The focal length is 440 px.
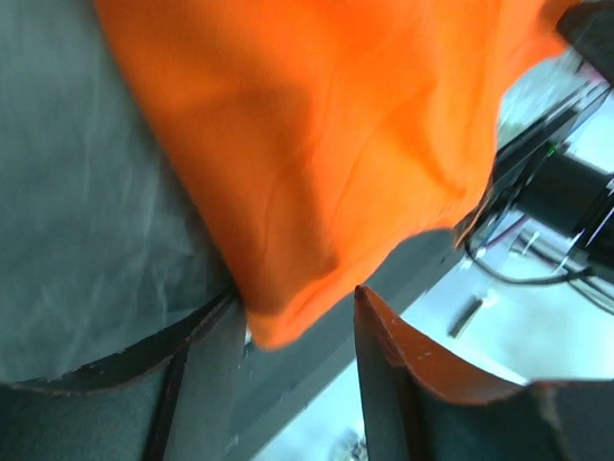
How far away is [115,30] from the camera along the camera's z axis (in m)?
0.074

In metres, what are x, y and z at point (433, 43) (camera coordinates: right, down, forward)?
(0.036, -0.053, 0.124)

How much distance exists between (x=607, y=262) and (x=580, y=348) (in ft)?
2.052

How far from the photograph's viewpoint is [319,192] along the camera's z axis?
0.418ft

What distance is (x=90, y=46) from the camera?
73mm

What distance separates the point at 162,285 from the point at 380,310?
0.059 m

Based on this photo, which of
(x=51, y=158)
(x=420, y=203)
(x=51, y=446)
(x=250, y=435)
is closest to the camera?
(x=51, y=446)

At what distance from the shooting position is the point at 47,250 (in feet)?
0.289

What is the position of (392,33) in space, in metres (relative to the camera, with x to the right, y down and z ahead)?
(0.022, -0.050, 0.111)

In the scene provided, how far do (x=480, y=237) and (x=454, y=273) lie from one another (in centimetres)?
5.9

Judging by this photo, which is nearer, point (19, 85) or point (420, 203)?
point (19, 85)

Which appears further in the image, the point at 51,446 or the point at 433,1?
the point at 433,1

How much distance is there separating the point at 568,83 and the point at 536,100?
2.70 inches

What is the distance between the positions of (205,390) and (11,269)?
48mm

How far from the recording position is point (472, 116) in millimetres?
161

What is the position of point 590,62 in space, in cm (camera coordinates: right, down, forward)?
(12.1, -7.1, 18.5)

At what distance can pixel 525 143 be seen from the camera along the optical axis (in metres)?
0.354

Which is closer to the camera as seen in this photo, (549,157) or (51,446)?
(51,446)

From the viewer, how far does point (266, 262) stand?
12.9 centimetres

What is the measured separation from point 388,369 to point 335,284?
0.078m

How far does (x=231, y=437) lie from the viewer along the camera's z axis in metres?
0.218

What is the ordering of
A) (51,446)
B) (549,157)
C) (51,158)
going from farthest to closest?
(549,157) > (51,158) > (51,446)

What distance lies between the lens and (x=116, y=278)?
10.6 cm
